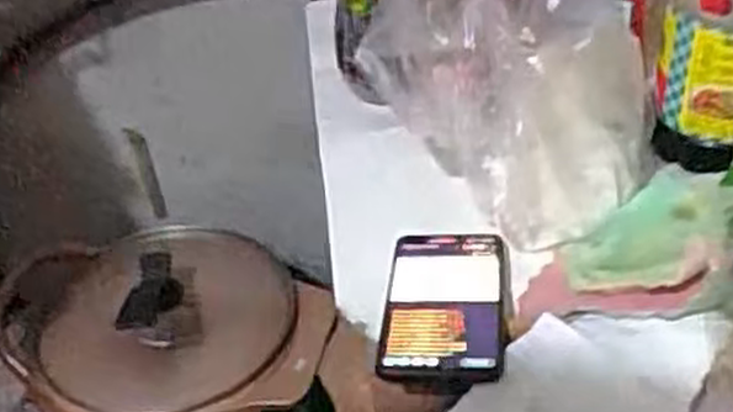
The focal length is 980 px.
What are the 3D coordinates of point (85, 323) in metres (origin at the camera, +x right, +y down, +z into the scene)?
(-0.354, 0.148, 1.222)

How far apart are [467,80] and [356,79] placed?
23.6 centimetres

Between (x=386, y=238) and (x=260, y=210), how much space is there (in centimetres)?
51.2

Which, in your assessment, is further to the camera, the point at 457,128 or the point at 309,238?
the point at 309,238

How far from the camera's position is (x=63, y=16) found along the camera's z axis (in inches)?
47.21

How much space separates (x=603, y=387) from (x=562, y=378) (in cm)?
2.2

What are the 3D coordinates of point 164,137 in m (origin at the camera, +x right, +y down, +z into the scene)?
(-0.264, -0.089, 1.277)

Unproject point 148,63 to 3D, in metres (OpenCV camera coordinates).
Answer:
(-0.271, -0.177, 1.219)

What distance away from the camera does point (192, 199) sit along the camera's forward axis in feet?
4.307

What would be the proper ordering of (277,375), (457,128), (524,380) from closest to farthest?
(524,380)
(457,128)
(277,375)

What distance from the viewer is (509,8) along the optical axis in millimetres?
571

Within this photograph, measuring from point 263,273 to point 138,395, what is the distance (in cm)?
21.5

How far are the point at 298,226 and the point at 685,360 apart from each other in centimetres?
78.8

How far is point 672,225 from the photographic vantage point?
606mm

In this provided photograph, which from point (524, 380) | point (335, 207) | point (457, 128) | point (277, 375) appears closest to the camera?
point (524, 380)

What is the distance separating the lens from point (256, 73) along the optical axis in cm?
119.1

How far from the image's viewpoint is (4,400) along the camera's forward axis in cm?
119.2

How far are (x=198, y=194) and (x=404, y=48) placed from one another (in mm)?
720

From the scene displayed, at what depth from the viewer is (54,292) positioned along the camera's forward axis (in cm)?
123.7

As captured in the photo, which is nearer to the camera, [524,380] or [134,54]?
[524,380]

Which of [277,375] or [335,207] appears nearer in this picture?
[335,207]

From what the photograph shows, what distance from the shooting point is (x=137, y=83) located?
1235 millimetres

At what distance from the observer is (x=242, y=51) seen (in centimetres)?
117.4
